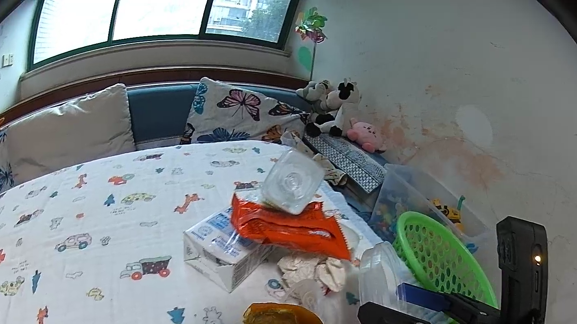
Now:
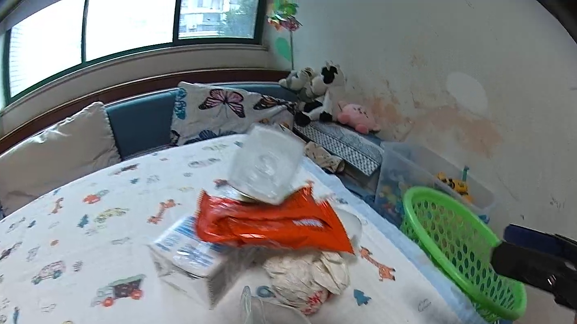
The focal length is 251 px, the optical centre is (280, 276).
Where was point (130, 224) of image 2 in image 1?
[156, 210]
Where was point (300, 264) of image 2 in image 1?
[308, 264]
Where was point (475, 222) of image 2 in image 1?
[461, 249]
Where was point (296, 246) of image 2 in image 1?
[308, 250]
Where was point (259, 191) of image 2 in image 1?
[285, 202]
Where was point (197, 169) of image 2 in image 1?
[218, 168]
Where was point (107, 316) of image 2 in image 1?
[135, 288]
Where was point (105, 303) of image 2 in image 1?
[133, 276]
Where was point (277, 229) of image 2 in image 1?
[296, 235]
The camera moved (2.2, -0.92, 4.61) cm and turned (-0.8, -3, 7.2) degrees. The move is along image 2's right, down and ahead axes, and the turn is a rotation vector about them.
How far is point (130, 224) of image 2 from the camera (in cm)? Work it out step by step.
In image 1: (156, 210)
Lens distortion: too large to triangulate
Depth ≈ 25.8 cm
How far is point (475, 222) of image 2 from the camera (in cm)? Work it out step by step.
In image 1: (461, 249)
Lens distortion: too large to triangulate
Depth ≈ 37.5 cm
